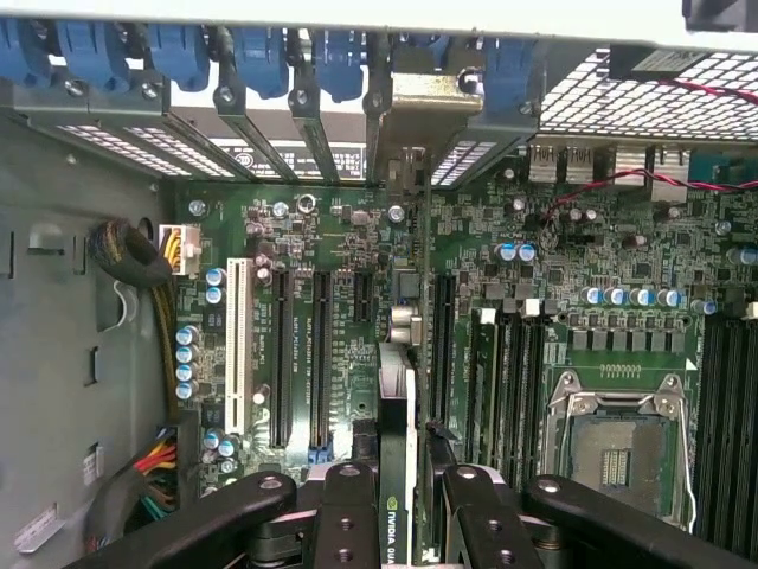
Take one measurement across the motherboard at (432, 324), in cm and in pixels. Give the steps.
Real size ≈ 27.6 cm
Opposite edges: (178, 304), (707, 346)
Size in the image = √((707 - 178)² + (346 - 304)²) = 531 px
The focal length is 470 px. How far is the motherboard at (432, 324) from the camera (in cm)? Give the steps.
Depth = focal length · real size / size in the image = 470 · 27.6 / 531 = 24.4 cm
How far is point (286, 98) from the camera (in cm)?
12.6
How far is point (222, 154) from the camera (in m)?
0.179
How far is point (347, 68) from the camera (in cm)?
11.5
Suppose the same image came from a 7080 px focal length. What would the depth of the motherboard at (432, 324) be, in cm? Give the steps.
Depth = focal length · real size / size in the image = 7080 · 27.6 / 531 = 368.0 cm
